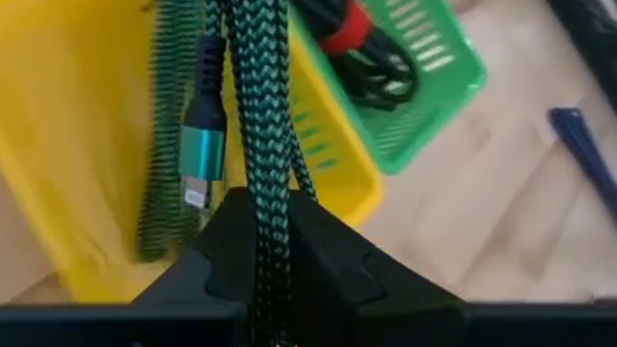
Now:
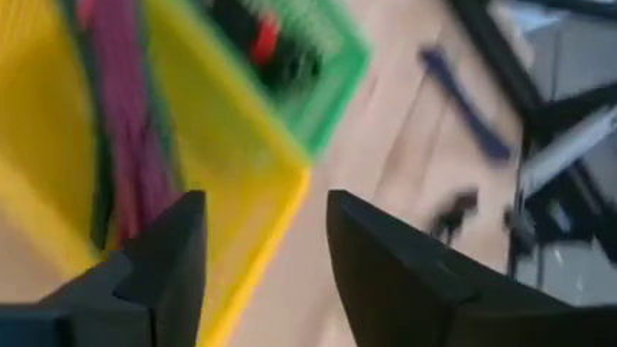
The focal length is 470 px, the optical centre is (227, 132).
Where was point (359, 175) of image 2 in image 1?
[450, 243]
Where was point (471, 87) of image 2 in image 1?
out of view
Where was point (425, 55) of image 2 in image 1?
[557, 118]
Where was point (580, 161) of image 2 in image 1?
out of view
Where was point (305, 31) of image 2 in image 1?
[405, 40]
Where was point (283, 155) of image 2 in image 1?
[349, 156]
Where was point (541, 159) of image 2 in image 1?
out of view
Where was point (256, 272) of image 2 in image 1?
hidden
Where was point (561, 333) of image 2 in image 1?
on the gripper
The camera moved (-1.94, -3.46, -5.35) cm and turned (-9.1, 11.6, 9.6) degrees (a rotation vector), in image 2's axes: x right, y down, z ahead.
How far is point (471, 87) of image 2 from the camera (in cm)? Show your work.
In image 1: out of view, so can't triangulate
Depth by eye ≈ 54.7 cm
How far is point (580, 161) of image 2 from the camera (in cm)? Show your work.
In image 1: out of view, so can't triangulate
Depth by eye ≈ 65.5 cm
